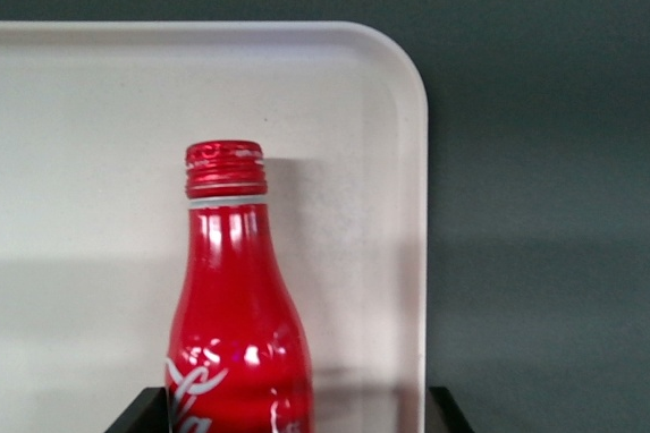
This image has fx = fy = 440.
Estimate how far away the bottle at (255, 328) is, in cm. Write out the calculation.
Real size ≈ 4.4 cm
Edges: (171, 330), (302, 327)
Apparent size = √((302 − 171)² + (330 − 327)²) = 131 px
Depth = focal length × real size ÷ apparent size = 440 × 4.4 ÷ 131 = 14.8 cm
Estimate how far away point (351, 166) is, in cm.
18.9
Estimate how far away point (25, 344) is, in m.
0.19
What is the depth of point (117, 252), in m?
0.19
